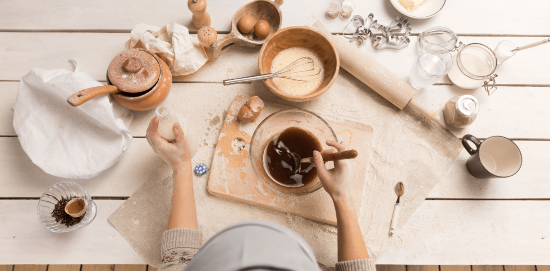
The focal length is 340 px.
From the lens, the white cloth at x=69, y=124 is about 841 millimetres away.
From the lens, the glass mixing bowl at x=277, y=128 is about 857 millimetres away.
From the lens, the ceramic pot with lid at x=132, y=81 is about 784 millimetres away.
